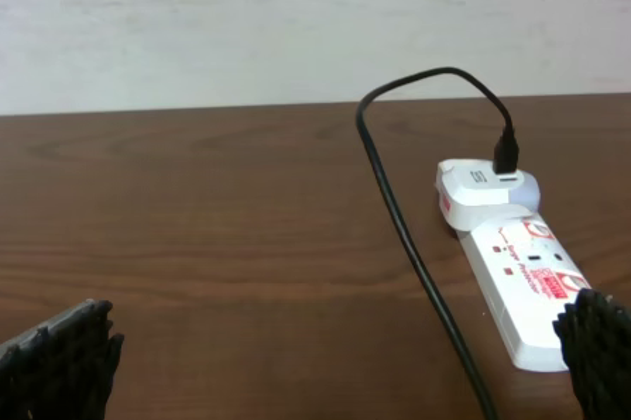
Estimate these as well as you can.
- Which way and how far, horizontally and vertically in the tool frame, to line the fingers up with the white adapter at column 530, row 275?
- 13cm to the right / 11cm down
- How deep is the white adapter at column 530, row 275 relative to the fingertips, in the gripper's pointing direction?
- around 17cm
